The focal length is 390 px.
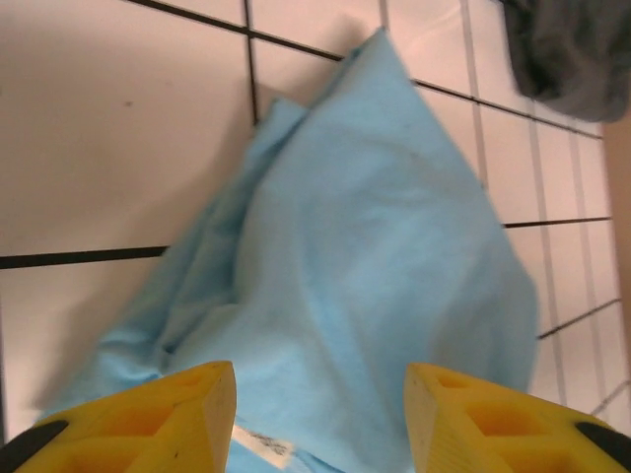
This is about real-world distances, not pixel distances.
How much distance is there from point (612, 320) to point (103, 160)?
547 millimetres

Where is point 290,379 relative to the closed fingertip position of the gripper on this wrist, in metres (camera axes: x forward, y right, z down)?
(0.054, -0.010, 0.019)

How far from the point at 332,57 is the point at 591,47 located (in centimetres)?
32.7

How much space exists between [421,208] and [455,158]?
0.189ft

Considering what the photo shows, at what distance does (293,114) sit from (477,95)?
0.200 m

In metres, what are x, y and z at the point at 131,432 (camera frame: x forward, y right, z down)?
(0.073, -0.034, 0.036)

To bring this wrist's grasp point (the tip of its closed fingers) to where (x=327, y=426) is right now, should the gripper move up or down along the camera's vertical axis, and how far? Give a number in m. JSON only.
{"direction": "down", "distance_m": 0.042}

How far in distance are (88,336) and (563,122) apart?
18.40 inches

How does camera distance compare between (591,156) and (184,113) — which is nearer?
(184,113)

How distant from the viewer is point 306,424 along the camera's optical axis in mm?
152

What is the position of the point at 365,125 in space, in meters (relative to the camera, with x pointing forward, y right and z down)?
(0.197, 0.026, -0.057)

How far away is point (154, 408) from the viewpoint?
71 millimetres

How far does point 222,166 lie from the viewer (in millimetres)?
169

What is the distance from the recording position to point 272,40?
19.1 cm

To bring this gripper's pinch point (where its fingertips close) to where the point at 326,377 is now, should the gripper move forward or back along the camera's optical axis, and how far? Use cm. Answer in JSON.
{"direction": "forward", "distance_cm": 6.7}

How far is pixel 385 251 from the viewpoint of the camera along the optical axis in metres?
0.193

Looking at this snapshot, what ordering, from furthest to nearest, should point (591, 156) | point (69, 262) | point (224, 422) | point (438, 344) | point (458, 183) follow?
1. point (591, 156)
2. point (458, 183)
3. point (438, 344)
4. point (69, 262)
5. point (224, 422)

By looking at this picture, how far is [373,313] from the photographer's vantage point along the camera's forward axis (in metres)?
0.188

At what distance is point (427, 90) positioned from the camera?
26.5 centimetres

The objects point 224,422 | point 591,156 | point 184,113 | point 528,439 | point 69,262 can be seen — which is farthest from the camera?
point 591,156

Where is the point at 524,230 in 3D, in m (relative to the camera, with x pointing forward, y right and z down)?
(0.336, 0.182, -0.008)

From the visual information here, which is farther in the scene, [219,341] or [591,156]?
[591,156]

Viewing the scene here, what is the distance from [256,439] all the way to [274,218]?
0.095m

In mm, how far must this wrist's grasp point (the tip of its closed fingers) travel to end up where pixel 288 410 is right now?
63

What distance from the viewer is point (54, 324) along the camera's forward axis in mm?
128

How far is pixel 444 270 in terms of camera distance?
0.222 meters

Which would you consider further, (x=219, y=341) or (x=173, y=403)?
(x=219, y=341)
